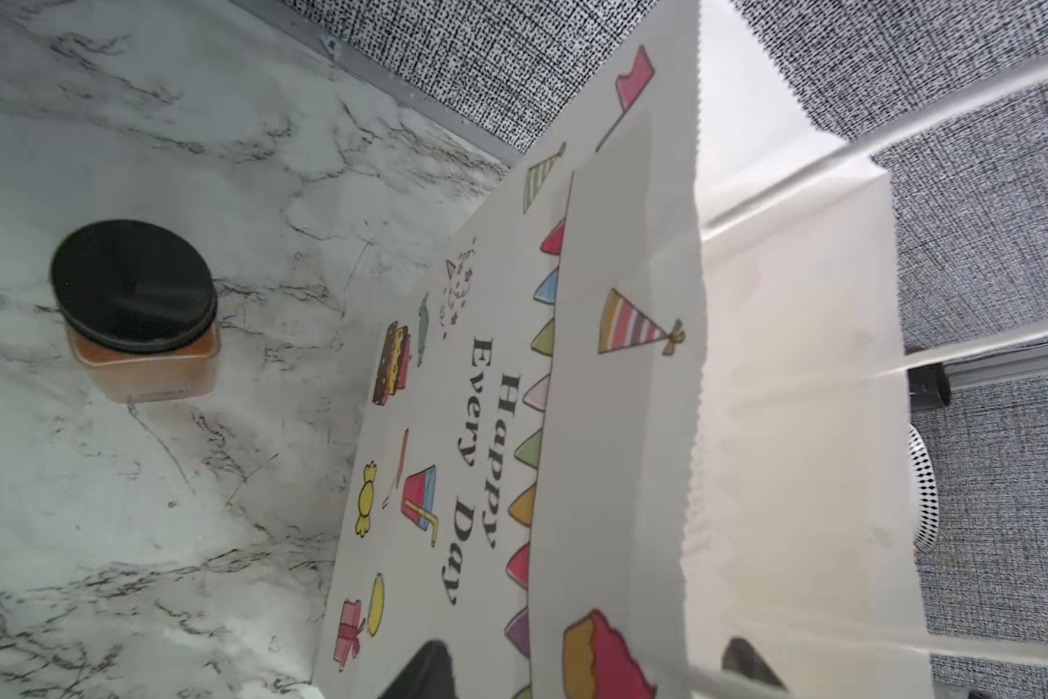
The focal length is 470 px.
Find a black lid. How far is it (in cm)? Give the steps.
Position in the image: (133, 287)
Edge pixels: (133, 221), (133, 352)
Span in pixels = 352 - 221 = 131 px
Real span ≈ 4.4 cm
Distance from the camera = focal length · real span / span in pixels = 470 · 4.4 / 131 = 15.8 cm
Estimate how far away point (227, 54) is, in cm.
28.7
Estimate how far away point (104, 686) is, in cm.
21.3
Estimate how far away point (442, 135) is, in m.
0.370
